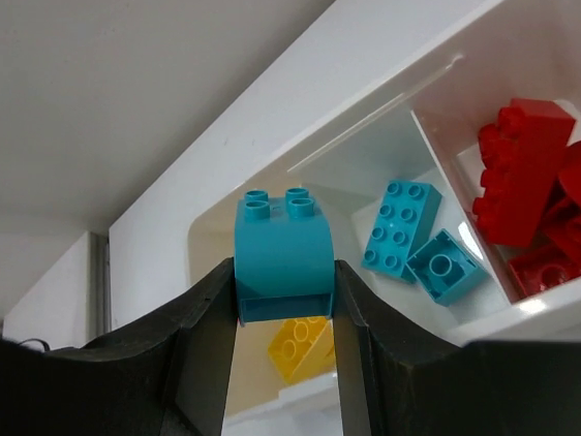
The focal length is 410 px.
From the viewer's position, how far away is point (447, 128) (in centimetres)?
24.9

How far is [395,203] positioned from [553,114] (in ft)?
0.381

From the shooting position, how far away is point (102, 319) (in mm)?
517

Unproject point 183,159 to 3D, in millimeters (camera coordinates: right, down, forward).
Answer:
(-135, -74, 518)

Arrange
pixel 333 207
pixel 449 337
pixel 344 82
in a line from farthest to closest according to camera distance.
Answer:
1. pixel 344 82
2. pixel 333 207
3. pixel 449 337

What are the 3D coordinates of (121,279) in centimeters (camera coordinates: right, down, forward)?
(-21.4, 7.8, 51.8)

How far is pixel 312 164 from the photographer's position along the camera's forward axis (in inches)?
10.26

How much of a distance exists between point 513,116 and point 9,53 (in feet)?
1.482

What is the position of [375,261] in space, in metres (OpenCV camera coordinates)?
(0.056, 0.029, 0.264)

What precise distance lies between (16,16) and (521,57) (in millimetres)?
426

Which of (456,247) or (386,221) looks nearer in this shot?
(456,247)

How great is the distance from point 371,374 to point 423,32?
342 millimetres

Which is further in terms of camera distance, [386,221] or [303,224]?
[386,221]

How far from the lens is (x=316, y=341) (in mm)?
253

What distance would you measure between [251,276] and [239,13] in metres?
0.383

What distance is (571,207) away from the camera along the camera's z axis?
17.3cm

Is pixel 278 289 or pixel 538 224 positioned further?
pixel 538 224

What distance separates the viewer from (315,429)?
278 millimetres

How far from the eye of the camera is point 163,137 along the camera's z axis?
522 mm

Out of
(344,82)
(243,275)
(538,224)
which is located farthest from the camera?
(344,82)

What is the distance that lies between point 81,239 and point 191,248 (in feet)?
1.343

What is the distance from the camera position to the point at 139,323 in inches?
3.46

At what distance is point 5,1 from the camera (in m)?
0.369
